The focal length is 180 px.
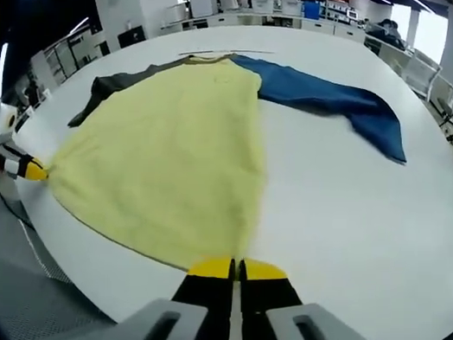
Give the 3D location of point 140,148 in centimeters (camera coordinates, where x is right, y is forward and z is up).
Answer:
(-10.5, 20.3, 2.6)

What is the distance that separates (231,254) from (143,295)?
0.077m

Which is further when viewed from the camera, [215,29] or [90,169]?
[215,29]

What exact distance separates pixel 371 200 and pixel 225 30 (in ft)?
2.989

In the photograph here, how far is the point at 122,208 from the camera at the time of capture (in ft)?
0.508

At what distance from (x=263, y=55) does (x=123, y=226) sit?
444 millimetres

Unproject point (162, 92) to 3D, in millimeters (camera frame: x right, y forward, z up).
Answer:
(-114, 289, 138)

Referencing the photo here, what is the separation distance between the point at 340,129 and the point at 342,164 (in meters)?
0.061

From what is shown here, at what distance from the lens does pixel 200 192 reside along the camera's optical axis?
6.15 inches

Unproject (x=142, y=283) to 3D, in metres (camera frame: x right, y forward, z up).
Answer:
(-0.067, 0.111, -0.088)

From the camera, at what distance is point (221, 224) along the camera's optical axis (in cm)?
13.6

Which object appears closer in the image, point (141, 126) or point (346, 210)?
point (346, 210)

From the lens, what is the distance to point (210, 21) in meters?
1.714

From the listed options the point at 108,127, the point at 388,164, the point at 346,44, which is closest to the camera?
the point at 388,164

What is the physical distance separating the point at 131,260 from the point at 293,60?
461 mm

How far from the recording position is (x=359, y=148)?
6.62 inches

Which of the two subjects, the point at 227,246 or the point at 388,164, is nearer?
the point at 227,246

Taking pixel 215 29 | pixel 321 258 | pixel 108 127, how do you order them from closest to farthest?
pixel 321 258 → pixel 108 127 → pixel 215 29

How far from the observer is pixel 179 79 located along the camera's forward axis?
0.312m

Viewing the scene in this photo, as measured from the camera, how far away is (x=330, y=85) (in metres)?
0.257

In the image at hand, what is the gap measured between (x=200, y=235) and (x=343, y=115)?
0.234 metres

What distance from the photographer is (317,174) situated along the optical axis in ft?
0.509

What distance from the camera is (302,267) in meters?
0.108
